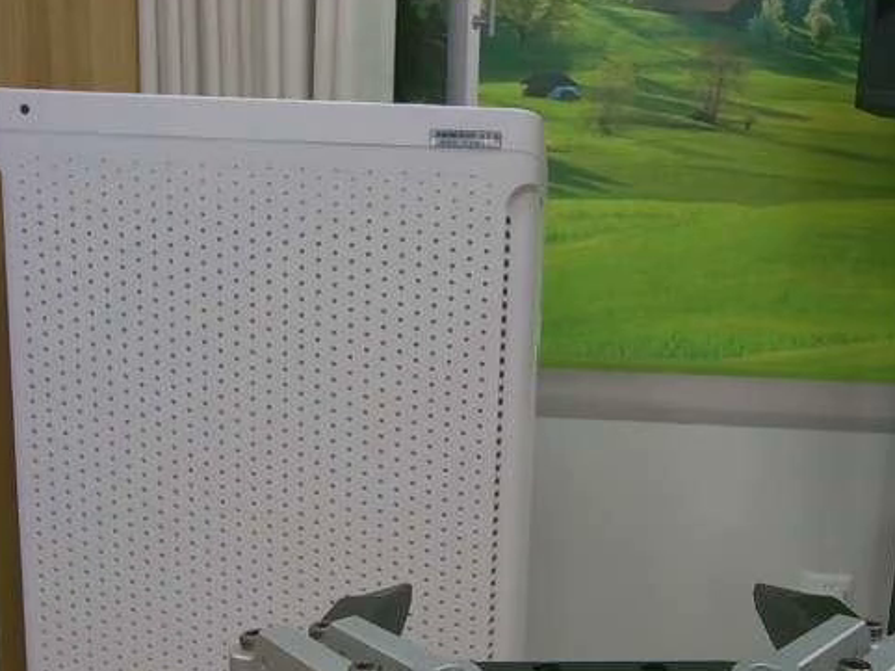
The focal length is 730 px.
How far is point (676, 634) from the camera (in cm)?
133.5
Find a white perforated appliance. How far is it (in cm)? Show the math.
Position in the image: (268, 458)
Edge pixels: (17, 477), (531, 477)
Span in the image = 531 - 17 = 514 px
Actual span ≈ 55.7 cm
Depth = focal length × actual span / span in the image = 730 × 55.7 / 514 = 79.1 cm
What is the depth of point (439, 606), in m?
0.787
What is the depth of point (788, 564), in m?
1.304
